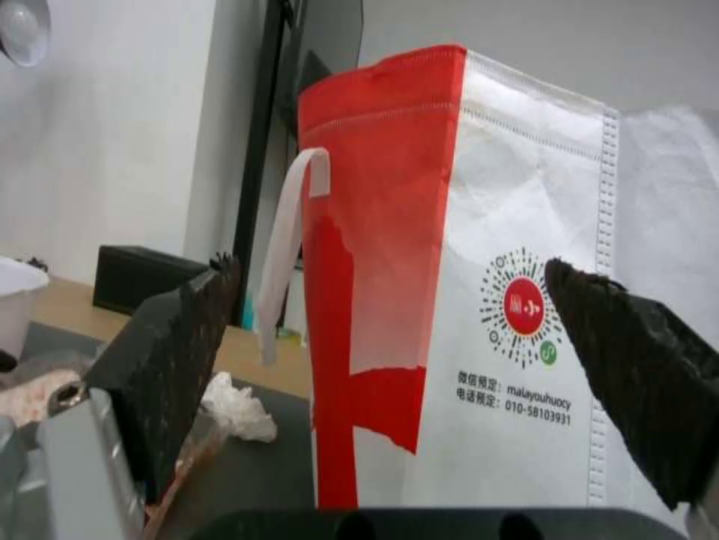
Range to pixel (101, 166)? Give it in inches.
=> 34.0 inches
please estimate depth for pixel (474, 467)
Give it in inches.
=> 7.4 inches
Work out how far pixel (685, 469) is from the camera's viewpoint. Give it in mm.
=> 74 millimetres
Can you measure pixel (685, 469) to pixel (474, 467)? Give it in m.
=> 0.123 metres
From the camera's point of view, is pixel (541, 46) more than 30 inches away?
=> Yes
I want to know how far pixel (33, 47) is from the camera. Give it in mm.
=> 739 millimetres
